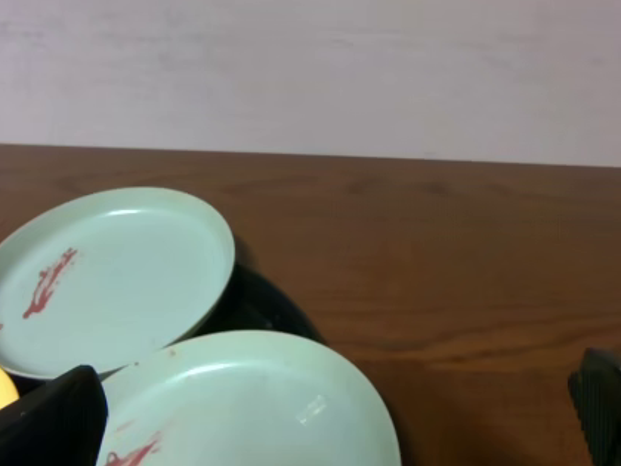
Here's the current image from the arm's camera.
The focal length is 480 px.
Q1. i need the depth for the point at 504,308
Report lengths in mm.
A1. 366 millimetres

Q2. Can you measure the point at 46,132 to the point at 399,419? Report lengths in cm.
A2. 57 centimetres

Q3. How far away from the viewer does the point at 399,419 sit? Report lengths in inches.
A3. 11 inches

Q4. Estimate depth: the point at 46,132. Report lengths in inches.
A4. 25 inches

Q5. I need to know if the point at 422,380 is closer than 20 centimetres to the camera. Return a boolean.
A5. false

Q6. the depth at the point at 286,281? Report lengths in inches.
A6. 15 inches

